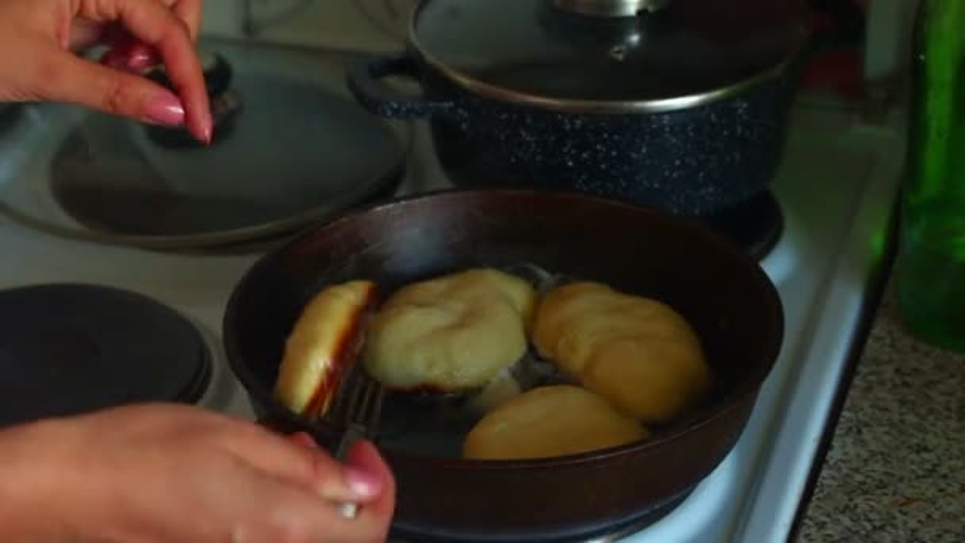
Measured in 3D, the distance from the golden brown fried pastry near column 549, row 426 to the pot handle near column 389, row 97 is 8.7 in.
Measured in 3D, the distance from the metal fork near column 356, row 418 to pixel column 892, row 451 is 10.3 in.
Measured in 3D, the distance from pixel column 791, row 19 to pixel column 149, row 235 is 15.1 in.
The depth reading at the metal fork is 41.8 in.
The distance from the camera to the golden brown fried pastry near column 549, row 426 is 40.1 in.
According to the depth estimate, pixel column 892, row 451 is 41.2 in from the camera.
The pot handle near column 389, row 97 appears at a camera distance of 45.0 in.
